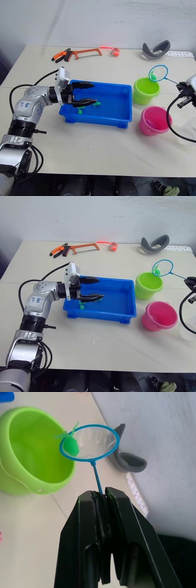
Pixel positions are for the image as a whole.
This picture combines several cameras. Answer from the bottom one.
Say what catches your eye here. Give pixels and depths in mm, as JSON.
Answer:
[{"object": "green bucket", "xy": [26, 457], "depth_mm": 279}]

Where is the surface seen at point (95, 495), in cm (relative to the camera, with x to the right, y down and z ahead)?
(-0.2, 0.3, 8.2)

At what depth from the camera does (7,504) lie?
0.250 metres

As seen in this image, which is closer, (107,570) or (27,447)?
(107,570)

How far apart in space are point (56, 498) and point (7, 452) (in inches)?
6.69

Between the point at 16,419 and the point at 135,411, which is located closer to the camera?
the point at 16,419

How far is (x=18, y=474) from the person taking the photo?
191 mm

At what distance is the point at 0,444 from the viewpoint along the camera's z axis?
17.9 cm

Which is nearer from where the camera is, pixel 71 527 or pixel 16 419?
pixel 71 527

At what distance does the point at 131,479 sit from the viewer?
27.49 inches

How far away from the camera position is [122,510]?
0.219 ft

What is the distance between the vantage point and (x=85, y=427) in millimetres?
222

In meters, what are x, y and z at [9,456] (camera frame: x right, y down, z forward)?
(-0.105, -0.040, 0.181)

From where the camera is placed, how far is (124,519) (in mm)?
63

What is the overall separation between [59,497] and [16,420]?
0.175 metres

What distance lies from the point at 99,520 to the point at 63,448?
5.73 inches

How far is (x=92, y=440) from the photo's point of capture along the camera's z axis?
0.222 m

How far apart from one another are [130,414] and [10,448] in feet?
1.737
